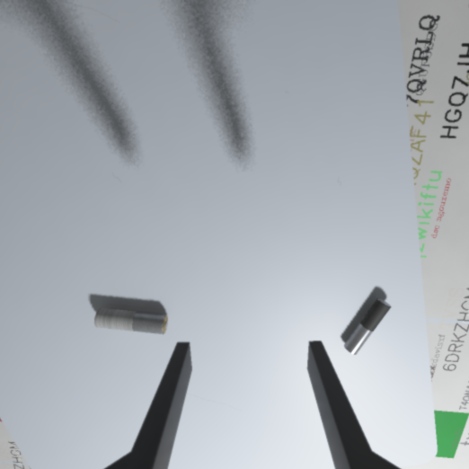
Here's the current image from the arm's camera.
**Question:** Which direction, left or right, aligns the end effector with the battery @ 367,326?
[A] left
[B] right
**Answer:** [B] right

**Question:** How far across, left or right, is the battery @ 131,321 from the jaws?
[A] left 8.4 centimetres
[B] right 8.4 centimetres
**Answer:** [A] left 8.4 centimetres

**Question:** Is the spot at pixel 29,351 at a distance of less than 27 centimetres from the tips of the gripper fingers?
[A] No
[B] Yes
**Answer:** [B] Yes

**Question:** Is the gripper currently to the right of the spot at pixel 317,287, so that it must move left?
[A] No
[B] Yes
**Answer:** [A] No

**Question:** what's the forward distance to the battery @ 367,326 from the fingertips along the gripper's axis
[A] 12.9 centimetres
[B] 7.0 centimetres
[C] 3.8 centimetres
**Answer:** [B] 7.0 centimetres

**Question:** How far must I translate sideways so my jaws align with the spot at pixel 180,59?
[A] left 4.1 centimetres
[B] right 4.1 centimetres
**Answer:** [A] left 4.1 centimetres

